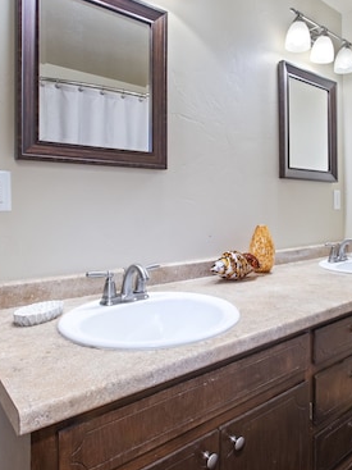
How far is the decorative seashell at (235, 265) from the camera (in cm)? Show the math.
Opposite edges: (211, 266), (260, 266)
True size ≈ 18.5 cm
Apparent size = 260 - 211 = 49 px
Focal length ≈ 360 px
Distance from the camera = focal length × true size / apparent size = 360 × 18.5 / 49 = 135.9 cm
